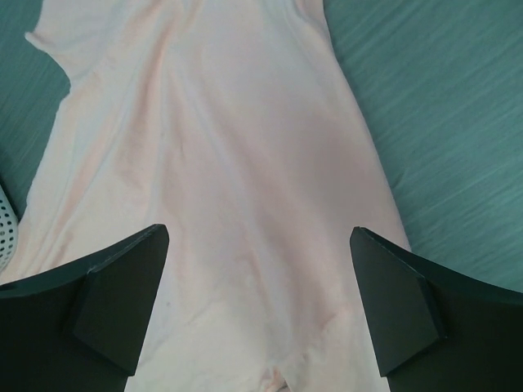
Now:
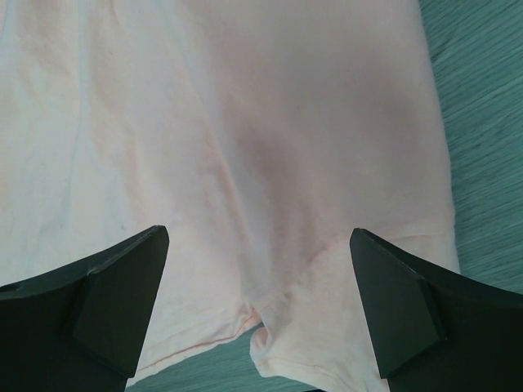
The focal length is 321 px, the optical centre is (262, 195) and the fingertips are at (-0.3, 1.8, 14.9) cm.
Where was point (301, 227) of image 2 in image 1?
[313, 300]
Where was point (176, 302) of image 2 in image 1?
[206, 372]
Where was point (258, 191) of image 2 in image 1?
[281, 273]
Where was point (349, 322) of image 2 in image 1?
[355, 382]
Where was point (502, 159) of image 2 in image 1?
[448, 249]
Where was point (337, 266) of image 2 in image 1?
[344, 332]
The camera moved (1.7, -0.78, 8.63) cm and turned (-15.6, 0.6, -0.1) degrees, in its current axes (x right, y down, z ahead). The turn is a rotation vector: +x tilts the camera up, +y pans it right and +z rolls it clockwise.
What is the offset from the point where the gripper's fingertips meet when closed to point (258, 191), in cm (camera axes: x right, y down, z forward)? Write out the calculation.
Match in image 1: (281, 273)
Lens distortion: small
Corrected for the turn = (281, 273) rotated by (15.6, -0.6, 0.1) degrees = (277, 184)
Disparity in x = 277 - 258 = 19 px
Pixels from centre = 277 - 262 = 15 px
Depth = (focal length * move right - pixels from centre * move ahead) / disparity = (321 * 1.7 - 15 * 8.63) / 19 = (545.7 - 129.45) / 19 = 416.25 / 19 = 21.9 cm
Right of the camera = (x - centre x) * depth / focal length = (258 - 262) * 21.9 / 321 = -0.3 cm
Down from the camera = (y - centre y) * depth / focal length = (191 - 195) * 21.9 / 321 = -0.3 cm
From the fingertips = (right, down, depth) - fingertips = (-0.3, -0.3, 21.9) - (-0.3, 1.8, 14.9) = (0.0, -2.1, 7.0) cm
Would closing now pinch that exact spot? no
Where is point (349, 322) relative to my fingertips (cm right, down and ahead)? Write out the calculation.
Match in image 1: (355, 382)
Lens distortion: small
Corrected for the turn = (355, 382) rotated by (15.6, -0.6, 0.1) degrees = (341, 279)
Disparity in y = 279 - 322 = -43 px
Pixels from centre = 279 - 195 = 84 px
Depth = (focal length * move down - pixels from centre * move ahead) / disparity = (321 * (-0.78) - 84 * 8.63) / (-43) = (-250.38 - 724.92) / (-43) = -975.3 / (-43) = 22.7 cm
Right of the camera = (x - centre x) * depth / focal length = (349 - 262) * 22.7 / 321 = 6.2 cm
Down from the camera = (y - centre y) * depth / focal length = (322 - 195) * 22.7 / 321 = 9.0 cm
From the fingertips = (right, down, depth) - fingertips = (6.2, 9.0, 22.7) - (-0.3, 1.8, 14.9) = (6.5, 7.2, 7.8) cm
Would closing now pinch that exact spot? no
